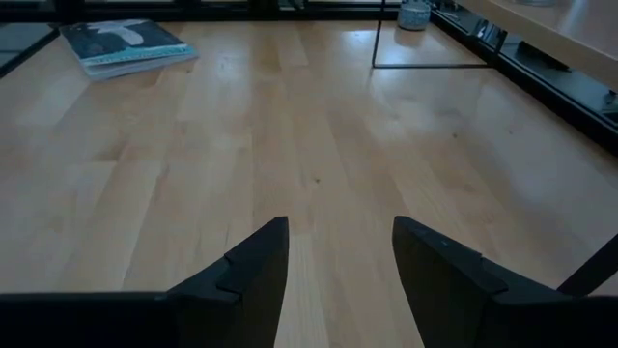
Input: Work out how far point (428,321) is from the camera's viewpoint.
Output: Maybe 8.1 centimeters.
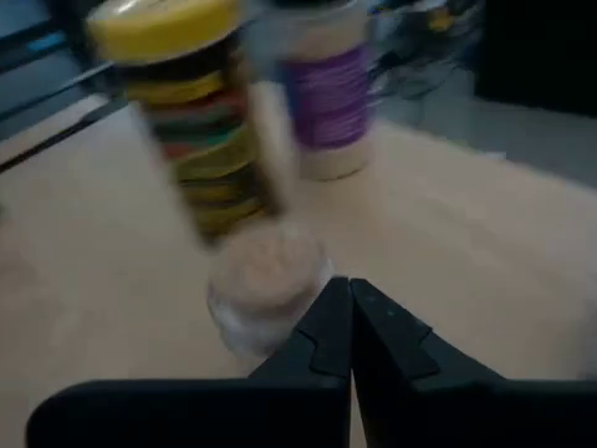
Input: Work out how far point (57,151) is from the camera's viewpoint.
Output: Maybe 59.4 centimeters.
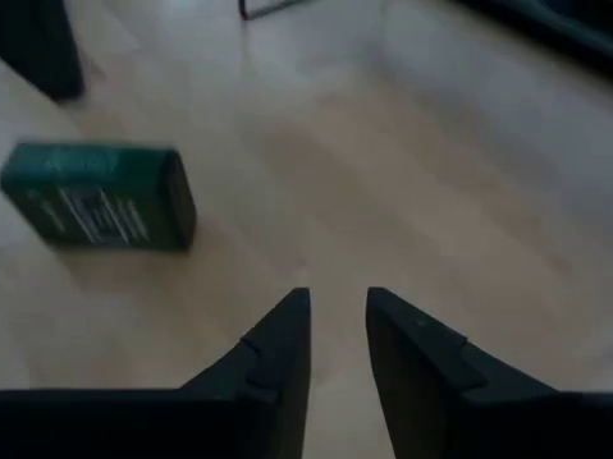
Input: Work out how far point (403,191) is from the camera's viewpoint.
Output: Maybe 27.3 centimeters.
